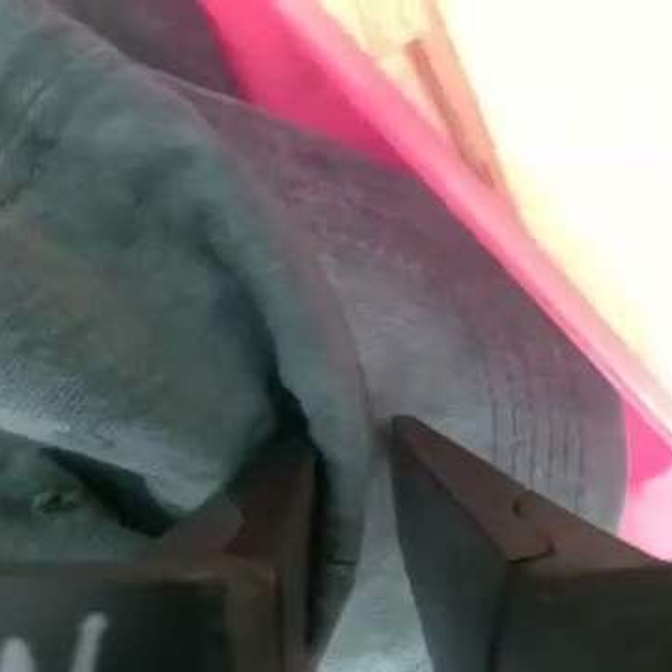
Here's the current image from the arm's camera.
Q: left or right: which way does the brim at column 503, row 372 go to reach the pink bin at column 316, row 75?
Options: left | right
A: left
Q: The grey hat at column 15, row 243 is the goal; which way does the pink bin at column 316, row 75 move relative to the camera: farther or closer?
Options: closer | farther
A: closer
Q: Along the image's horizontal axis, which side of the grey hat at column 15, row 243 do the jaws fall on?
Options: right | left
A: right
Q: Taking the brim at column 503, row 372 as the reference, is the grey hat at column 15, row 243 farther or closer from the camera's point of view?
Options: farther | closer
A: closer
Q: To get to the pink bin at column 316, row 75, does the grey hat at column 15, row 243 need to travel up or down in the frame?
Options: up | down
A: up
Q: To place the brim at column 503, row 372 at the pink bin at column 316, row 75, would a person move it down or up in the picture?
Options: down | up
A: up
